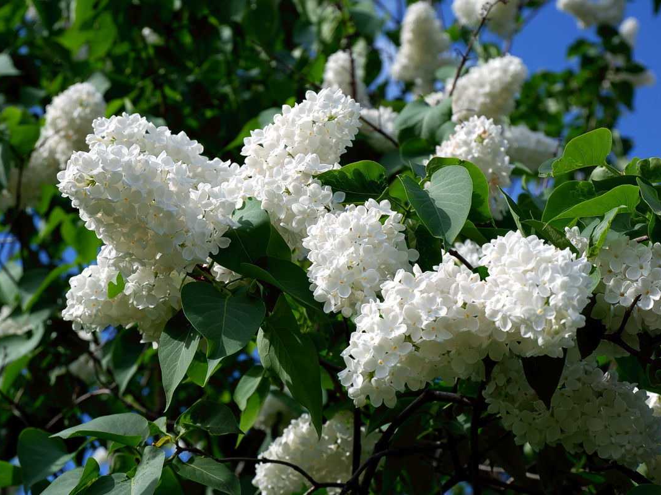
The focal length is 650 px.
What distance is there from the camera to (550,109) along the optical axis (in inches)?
203

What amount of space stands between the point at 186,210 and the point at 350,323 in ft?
1.74

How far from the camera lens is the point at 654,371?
1.23 m

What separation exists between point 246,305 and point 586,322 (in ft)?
2.04

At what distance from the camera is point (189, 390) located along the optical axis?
118 inches

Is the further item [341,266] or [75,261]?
[75,261]

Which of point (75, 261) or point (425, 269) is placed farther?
point (75, 261)

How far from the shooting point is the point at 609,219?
3.67 feet

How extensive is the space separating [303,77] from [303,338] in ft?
5.02

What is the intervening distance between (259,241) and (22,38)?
3207mm

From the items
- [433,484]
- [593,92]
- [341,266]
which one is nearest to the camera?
[341,266]

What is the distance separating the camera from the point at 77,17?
3205 mm

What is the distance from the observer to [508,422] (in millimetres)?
1297

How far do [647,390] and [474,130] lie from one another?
0.84m

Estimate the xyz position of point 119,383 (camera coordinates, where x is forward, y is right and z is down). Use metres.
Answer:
(2.18, -0.71, 0.46)

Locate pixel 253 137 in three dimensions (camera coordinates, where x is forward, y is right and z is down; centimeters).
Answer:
(144, -17, -25)

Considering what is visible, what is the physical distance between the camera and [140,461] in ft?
4.39

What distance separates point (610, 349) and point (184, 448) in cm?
88

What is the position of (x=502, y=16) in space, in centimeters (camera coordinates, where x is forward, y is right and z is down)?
(401, 106, -143)

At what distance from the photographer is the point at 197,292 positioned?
3.92 feet

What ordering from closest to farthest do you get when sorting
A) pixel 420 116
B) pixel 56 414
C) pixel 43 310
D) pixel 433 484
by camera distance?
1. pixel 433 484
2. pixel 420 116
3. pixel 43 310
4. pixel 56 414

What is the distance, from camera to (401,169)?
2.43m
